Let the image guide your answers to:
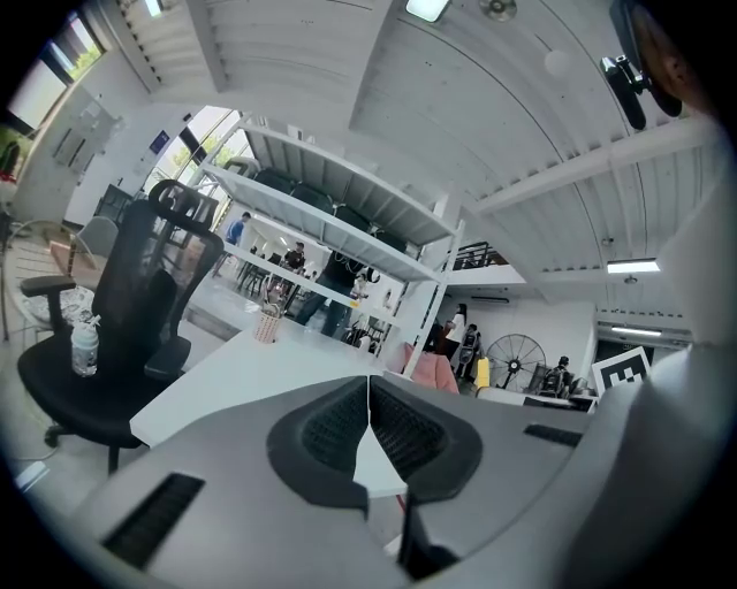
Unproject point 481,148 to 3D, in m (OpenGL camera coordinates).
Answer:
(1.251, 1.632, -1.418)

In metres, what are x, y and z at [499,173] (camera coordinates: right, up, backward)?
(1.568, 1.476, -1.583)

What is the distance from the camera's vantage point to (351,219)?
50.40 inches

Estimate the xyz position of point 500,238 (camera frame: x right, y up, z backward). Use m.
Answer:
(2.094, 0.893, -2.367)

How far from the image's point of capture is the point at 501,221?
2.27 m

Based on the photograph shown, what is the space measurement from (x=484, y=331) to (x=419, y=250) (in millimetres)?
4334

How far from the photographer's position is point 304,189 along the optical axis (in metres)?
1.13

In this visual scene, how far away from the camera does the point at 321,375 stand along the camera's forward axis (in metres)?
0.52

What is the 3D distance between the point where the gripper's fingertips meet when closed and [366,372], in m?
0.70

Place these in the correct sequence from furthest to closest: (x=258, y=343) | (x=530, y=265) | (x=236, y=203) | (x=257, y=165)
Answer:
1. (x=530, y=265)
2. (x=236, y=203)
3. (x=257, y=165)
4. (x=258, y=343)

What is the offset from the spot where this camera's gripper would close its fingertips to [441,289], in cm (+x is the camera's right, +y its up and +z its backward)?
(58.1, 9.2, -127.2)

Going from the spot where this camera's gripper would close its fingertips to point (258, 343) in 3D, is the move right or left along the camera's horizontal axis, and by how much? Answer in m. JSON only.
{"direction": "left", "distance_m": 0.385}

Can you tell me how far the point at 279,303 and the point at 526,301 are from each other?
5.77 m

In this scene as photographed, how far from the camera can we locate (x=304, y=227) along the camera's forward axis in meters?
1.51

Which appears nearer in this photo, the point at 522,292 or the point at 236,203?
the point at 236,203

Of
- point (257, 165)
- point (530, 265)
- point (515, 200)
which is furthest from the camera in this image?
point (530, 265)

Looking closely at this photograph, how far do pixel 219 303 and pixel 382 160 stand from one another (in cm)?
241.4

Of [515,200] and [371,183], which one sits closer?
[371,183]

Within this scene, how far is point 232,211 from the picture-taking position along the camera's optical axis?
15.635 feet

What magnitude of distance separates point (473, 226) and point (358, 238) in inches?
84.70

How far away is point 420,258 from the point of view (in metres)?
2.03

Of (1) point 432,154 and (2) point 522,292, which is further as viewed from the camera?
(2) point 522,292

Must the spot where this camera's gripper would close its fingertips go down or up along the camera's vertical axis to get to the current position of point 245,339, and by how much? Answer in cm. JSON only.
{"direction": "down", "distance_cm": 9.7}

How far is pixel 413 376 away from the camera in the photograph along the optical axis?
1763mm

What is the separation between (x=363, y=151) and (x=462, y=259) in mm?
5168

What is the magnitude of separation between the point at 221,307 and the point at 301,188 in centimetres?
111.9

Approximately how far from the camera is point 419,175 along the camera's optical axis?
79.68 inches
